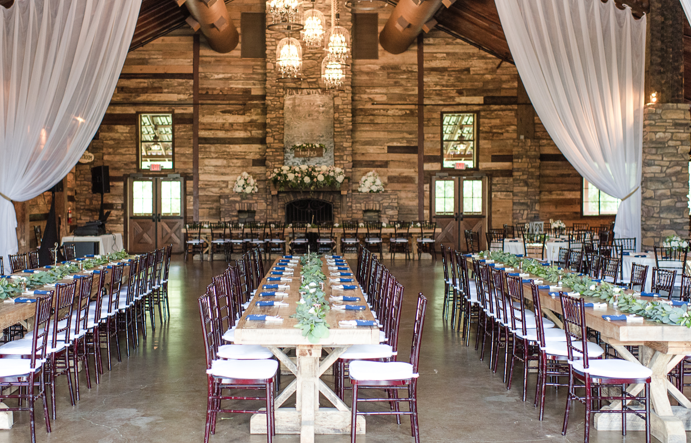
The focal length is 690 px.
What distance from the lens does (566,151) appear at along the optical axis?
918 centimetres

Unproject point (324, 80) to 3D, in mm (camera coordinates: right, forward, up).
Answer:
(-463, 14889, 3055)

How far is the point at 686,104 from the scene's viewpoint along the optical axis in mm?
10572

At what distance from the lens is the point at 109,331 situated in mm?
6514

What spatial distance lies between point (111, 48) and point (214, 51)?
958cm

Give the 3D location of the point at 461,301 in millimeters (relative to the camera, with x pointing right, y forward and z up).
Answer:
(1362, 8214, -936)

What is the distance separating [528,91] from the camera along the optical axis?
363 inches

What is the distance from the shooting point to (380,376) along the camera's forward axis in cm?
423

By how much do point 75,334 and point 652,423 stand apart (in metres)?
4.21

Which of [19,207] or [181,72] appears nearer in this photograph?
[19,207]

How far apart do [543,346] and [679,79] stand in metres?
7.26

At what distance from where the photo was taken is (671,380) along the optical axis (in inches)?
221

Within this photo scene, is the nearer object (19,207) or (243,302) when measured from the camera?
(243,302)

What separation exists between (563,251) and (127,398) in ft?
26.8

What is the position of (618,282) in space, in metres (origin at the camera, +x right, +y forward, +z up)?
(2.98, 7.72, -0.67)

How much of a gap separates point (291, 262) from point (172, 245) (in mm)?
10052

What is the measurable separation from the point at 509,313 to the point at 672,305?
161cm

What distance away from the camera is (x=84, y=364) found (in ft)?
20.3

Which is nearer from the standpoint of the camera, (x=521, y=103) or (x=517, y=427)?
(x=517, y=427)

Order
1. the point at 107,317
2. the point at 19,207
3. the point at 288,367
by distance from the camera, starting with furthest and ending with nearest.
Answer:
the point at 19,207
the point at 107,317
the point at 288,367

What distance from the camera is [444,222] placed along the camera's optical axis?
18.4m

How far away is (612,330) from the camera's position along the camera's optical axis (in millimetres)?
4430

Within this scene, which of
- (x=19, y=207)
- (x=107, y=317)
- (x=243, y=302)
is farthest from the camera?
(x=19, y=207)
